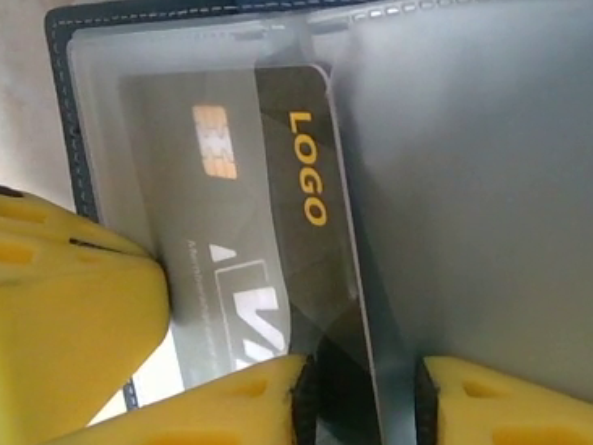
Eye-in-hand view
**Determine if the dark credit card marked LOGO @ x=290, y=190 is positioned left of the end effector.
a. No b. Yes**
b. Yes

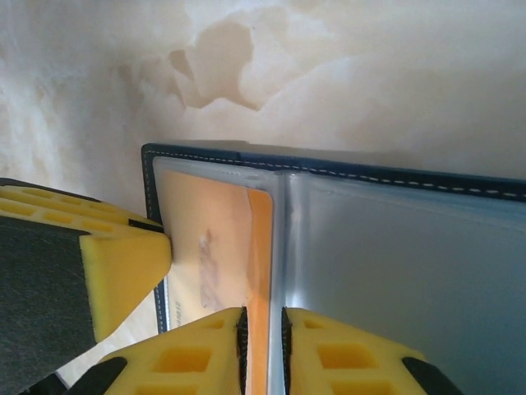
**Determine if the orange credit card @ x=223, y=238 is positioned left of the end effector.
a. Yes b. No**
a. Yes

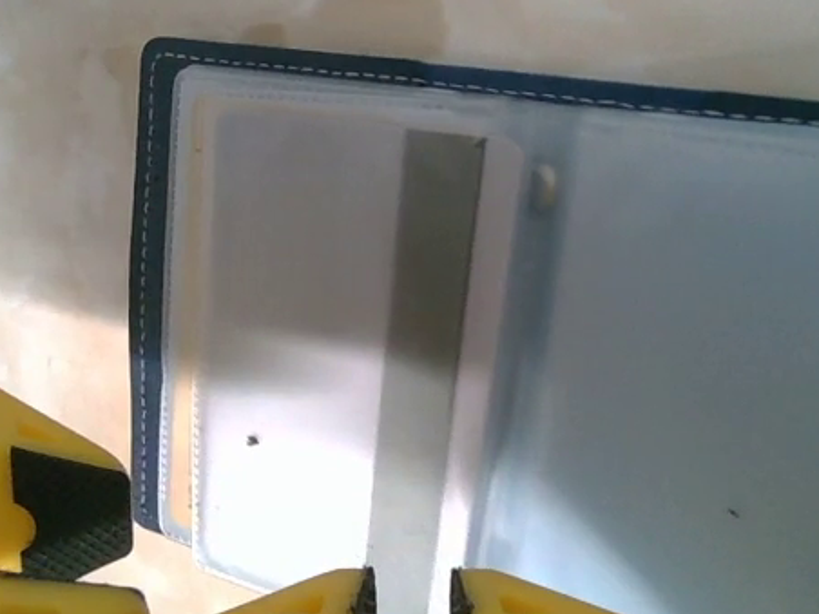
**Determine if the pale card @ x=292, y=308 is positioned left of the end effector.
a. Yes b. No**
a. Yes

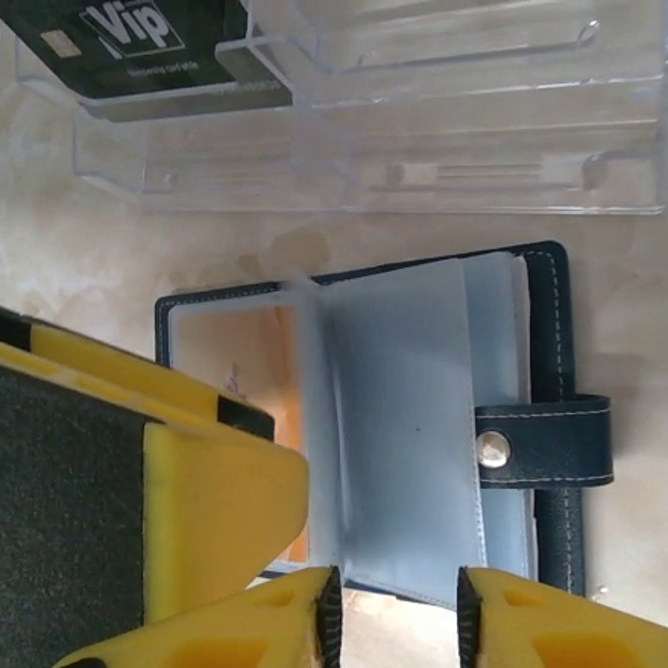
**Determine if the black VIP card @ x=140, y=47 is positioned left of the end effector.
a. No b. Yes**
b. Yes

